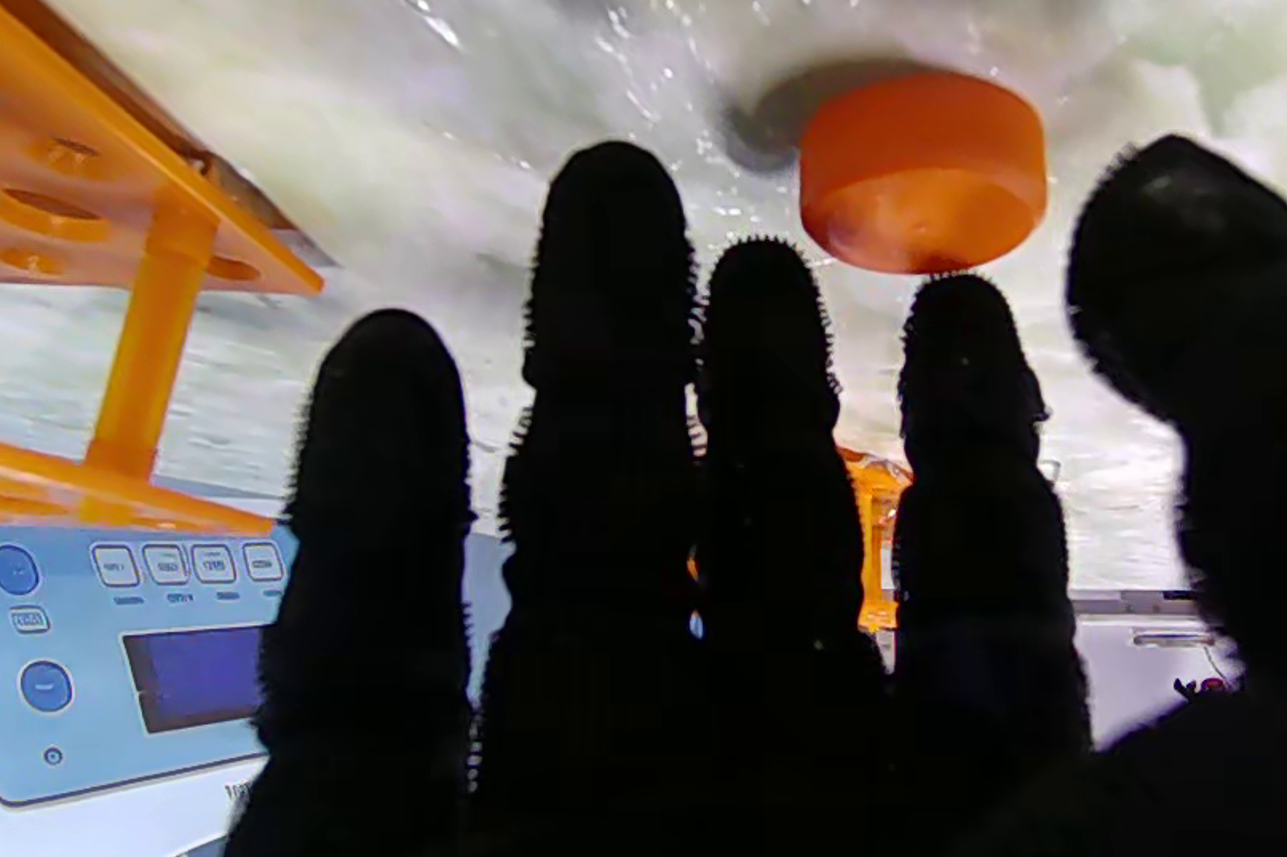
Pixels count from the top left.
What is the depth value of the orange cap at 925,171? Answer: 10.9 cm
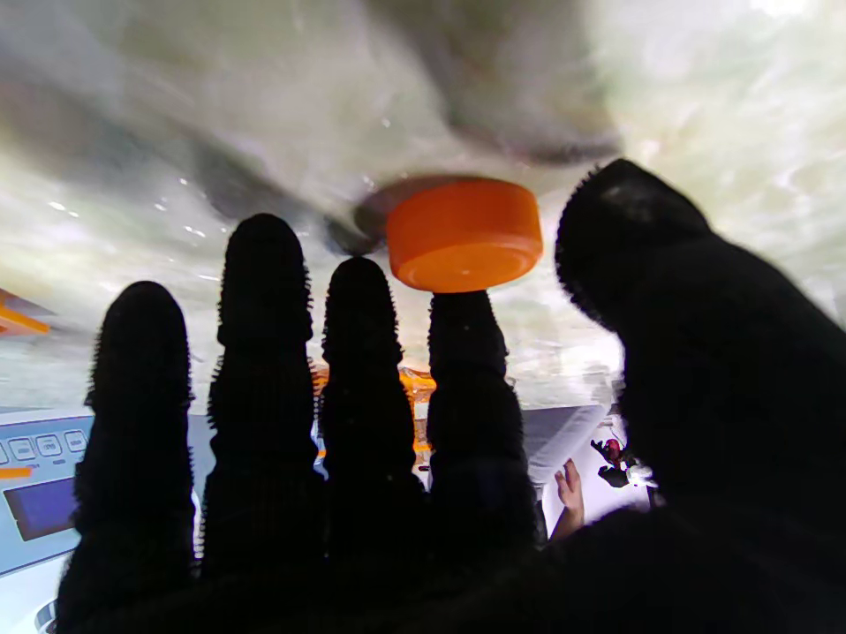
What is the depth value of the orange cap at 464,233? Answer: 9.4 cm
